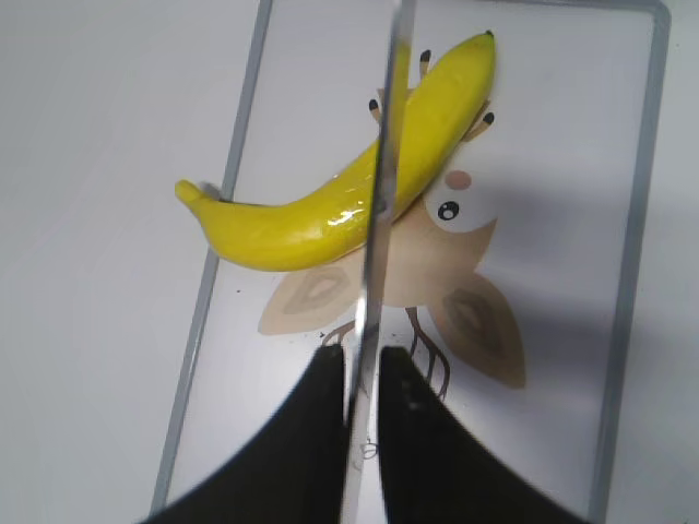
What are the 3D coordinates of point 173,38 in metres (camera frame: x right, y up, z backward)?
(-0.107, 0.124, -0.323)

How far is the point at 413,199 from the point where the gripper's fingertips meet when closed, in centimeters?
15.7

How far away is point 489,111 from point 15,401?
1.034 ft

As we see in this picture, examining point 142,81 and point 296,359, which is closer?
point 296,359

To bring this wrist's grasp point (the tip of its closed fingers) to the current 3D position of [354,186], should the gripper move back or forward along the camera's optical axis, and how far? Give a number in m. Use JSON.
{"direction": "forward", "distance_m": 0.138}

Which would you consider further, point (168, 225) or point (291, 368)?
point (168, 225)

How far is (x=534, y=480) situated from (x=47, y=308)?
28.4 cm

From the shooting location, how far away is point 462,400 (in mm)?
268

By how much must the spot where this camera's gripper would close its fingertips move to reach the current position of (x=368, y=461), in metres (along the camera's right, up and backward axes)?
(0.006, -0.077, -0.152)

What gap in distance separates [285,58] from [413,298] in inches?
6.08

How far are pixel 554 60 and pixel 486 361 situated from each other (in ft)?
0.52

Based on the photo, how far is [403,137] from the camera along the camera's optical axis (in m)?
0.25

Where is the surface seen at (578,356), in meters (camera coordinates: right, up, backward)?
(0.110, -0.054, -0.262)

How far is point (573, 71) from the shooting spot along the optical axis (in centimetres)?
27.9

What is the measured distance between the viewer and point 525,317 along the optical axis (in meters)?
0.27

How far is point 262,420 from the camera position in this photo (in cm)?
28.4

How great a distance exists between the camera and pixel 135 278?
1.020ft

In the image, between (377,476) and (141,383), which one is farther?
(141,383)

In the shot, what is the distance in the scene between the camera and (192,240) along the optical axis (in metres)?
0.31

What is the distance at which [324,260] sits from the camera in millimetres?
267

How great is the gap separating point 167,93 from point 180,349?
151mm

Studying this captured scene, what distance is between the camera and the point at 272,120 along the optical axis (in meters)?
0.30

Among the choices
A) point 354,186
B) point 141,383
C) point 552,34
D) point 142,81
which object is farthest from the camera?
point 142,81

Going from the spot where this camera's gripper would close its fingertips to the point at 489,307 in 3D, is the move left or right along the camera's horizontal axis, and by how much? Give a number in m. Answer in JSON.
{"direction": "right", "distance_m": 0.067}

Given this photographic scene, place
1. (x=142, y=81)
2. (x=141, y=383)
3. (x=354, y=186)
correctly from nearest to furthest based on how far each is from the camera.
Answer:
(x=354, y=186)
(x=141, y=383)
(x=142, y=81)

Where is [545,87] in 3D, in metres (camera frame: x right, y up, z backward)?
(0.100, 0.082, -0.280)

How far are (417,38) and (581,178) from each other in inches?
4.52
